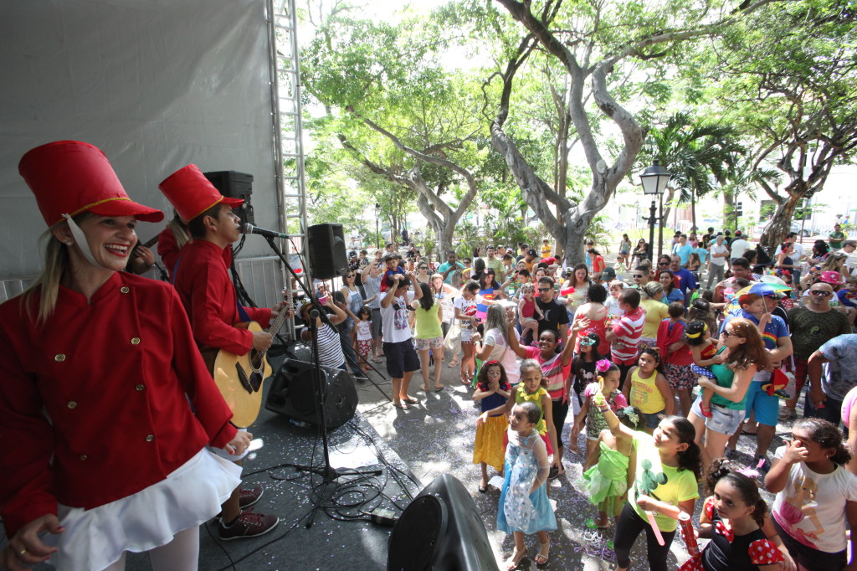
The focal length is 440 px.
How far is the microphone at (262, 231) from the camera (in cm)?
283.8
